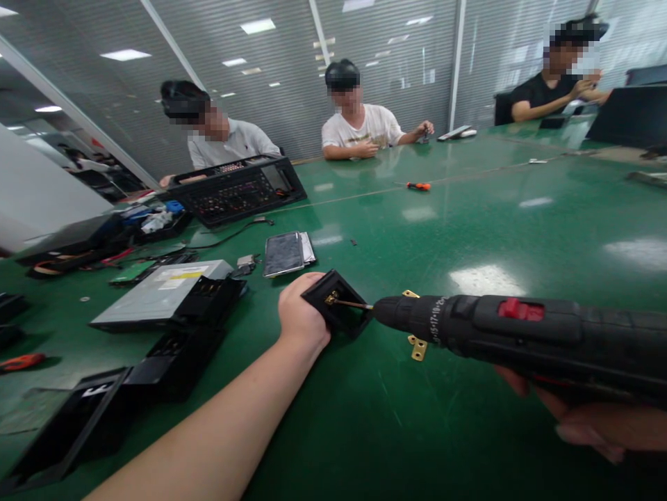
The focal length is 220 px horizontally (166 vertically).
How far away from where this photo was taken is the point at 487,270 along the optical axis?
31.3cm

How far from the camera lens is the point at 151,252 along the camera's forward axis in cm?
69.2

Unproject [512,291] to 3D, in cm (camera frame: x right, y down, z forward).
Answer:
(24.6, 7.4, 26.6)

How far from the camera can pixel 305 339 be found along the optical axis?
0.23 m

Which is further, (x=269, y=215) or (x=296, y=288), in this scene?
(x=269, y=215)

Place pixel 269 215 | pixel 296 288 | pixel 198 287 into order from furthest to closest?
pixel 269 215 → pixel 198 287 → pixel 296 288

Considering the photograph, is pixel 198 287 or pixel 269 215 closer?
pixel 198 287

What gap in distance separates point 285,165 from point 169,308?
608 mm

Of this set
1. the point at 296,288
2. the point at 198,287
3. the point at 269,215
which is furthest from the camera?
the point at 269,215

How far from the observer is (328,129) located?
1400mm

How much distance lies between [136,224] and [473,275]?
1079 millimetres

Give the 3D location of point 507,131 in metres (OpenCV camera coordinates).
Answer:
(1.155, -1.044, 1.343)

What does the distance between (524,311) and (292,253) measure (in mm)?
399

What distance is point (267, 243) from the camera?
51.1cm

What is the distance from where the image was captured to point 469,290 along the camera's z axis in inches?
11.28

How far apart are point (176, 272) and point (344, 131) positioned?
1490mm

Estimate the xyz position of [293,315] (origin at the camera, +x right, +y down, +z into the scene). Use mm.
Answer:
(-41, 93, 235)

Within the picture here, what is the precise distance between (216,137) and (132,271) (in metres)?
1.10

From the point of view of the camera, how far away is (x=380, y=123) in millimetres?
1405

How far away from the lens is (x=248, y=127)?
1.43m

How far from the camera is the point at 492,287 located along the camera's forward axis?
11.03 inches

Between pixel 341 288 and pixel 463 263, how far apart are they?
0.22 m
